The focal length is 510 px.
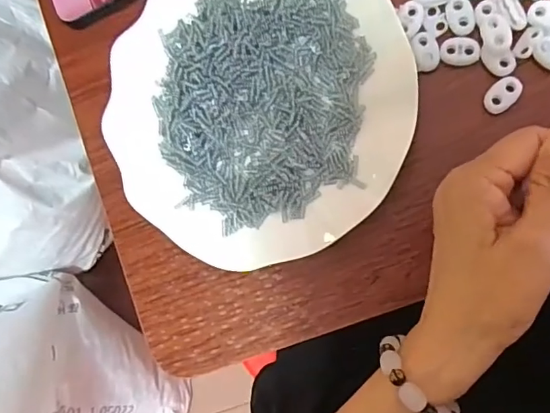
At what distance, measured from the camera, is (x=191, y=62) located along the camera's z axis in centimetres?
32.7

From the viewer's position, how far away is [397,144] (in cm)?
28.3

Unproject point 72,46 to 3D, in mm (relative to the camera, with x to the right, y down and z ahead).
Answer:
(-136, -108, 379)

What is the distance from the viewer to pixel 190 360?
0.33 metres

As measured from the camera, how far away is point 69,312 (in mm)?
720

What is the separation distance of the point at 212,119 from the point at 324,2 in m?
0.10

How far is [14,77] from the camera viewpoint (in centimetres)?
61.1

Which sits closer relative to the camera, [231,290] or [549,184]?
[549,184]

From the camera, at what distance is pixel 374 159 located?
0.29 metres

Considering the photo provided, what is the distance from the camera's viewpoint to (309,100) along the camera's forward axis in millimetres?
314

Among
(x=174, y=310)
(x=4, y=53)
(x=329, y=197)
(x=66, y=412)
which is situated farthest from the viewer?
(x=66, y=412)

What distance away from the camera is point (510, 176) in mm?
225

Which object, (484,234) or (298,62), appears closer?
(484,234)

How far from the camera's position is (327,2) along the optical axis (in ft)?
1.01

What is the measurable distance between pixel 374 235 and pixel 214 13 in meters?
0.17

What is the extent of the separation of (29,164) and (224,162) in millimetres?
416

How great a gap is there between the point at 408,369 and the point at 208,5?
0.24 m

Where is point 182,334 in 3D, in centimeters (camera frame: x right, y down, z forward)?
(-5.9, 8.3, 33.3)

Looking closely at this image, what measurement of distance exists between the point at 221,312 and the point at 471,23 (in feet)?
0.77

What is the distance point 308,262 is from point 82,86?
0.657 ft

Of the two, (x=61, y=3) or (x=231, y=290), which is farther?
(x=61, y=3)

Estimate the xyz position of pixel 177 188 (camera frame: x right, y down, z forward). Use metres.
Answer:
(-0.059, -0.010, 0.327)

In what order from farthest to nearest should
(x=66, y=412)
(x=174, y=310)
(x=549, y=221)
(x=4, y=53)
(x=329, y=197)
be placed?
(x=66, y=412), (x=4, y=53), (x=174, y=310), (x=329, y=197), (x=549, y=221)
